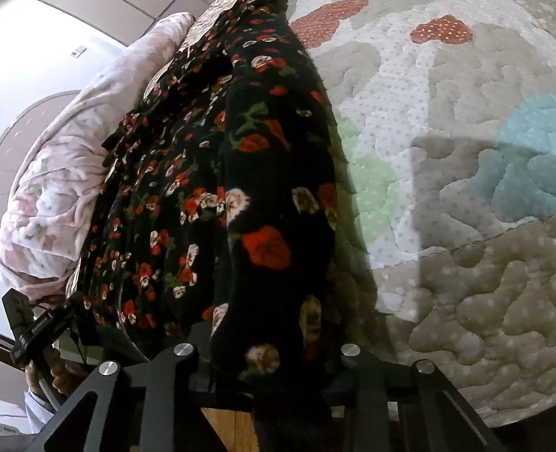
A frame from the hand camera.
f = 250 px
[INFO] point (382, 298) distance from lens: 0.096 m
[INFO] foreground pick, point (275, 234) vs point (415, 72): point (275, 234)
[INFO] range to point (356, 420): 0.046 m
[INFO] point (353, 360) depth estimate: 0.072 m
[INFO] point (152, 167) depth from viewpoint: 0.264 m
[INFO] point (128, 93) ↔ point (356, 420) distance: 0.916 m
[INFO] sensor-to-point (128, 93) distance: 0.641 m
